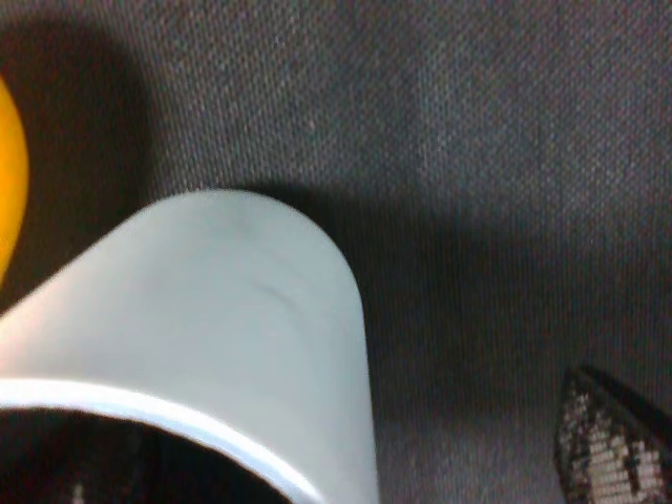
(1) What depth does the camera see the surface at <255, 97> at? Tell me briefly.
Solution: That's 16.7 cm.
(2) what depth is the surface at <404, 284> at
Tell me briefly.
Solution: I'd say 18.3 cm.
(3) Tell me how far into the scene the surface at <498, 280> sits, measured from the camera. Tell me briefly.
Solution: Roughly 18.5 cm from the viewpoint.
